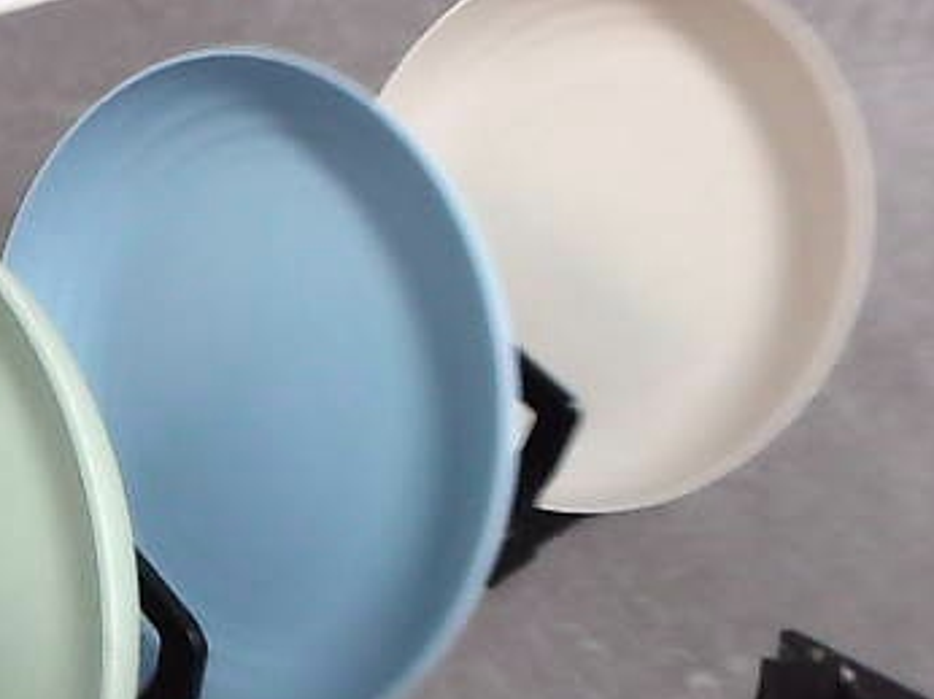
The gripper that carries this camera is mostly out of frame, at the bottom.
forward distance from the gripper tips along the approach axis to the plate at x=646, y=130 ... 36.0 centimeters
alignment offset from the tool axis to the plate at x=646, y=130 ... Right: 10.9 centimeters, up: 1.6 centimeters
